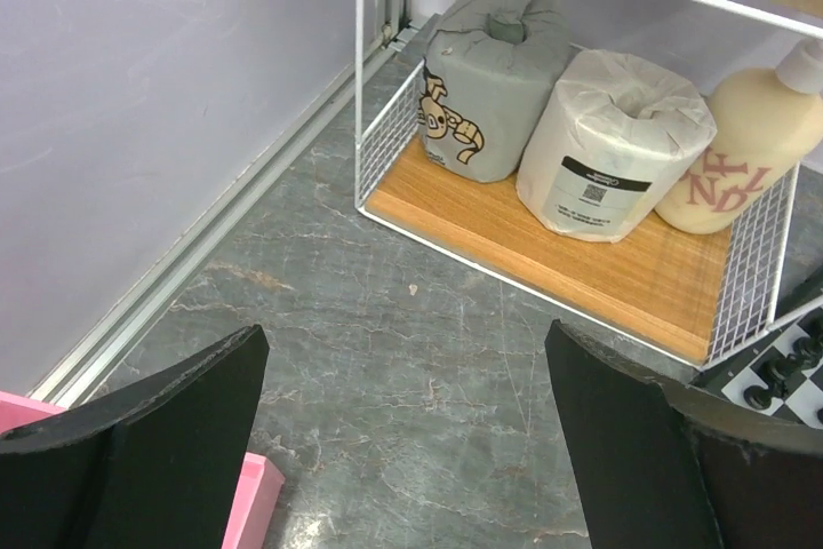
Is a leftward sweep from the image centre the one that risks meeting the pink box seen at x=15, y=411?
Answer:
Yes
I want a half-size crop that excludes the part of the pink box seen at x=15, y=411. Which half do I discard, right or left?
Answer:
Left
